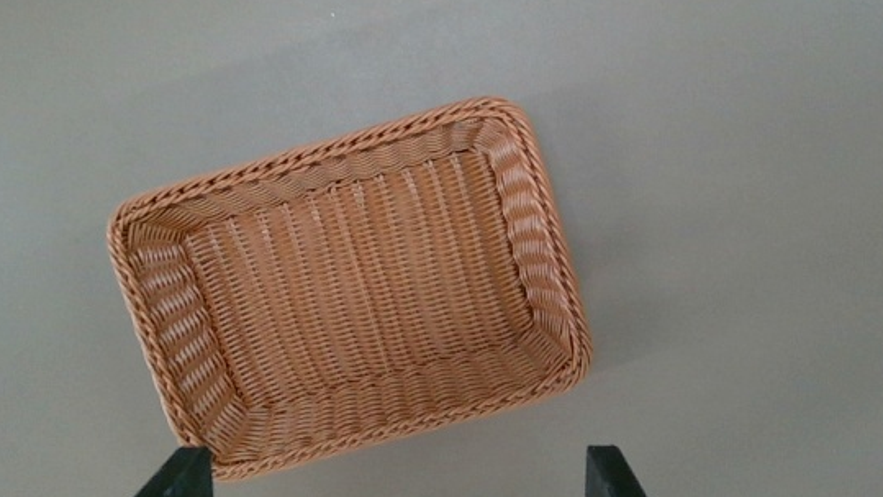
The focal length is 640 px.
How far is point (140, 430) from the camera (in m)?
0.576
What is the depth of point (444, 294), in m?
0.558
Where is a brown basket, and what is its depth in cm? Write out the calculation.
Pixel: (320, 156)
Endpoints: (145, 352), (562, 232)
Apparent size = √((562 - 145)² + (352 - 232)²) = 434 px
True size ≈ 34.3 cm
Distance = focal length × true size / apparent size = 640 × 34.3 / 434 = 50.6 cm
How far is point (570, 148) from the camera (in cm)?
54.8
